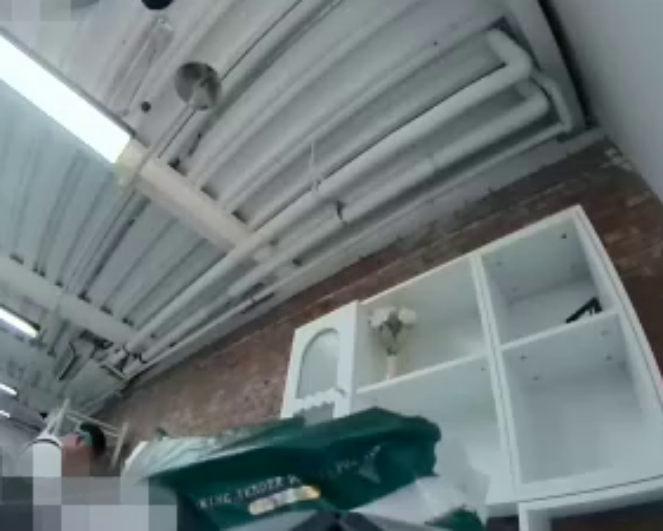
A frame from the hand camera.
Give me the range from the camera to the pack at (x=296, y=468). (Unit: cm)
13.9

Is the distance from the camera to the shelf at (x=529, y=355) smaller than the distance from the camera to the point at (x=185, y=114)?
yes

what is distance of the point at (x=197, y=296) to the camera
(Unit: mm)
2288

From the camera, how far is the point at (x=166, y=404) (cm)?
272.6

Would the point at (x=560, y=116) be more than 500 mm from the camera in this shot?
yes

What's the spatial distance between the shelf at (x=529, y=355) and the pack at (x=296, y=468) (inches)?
30.0

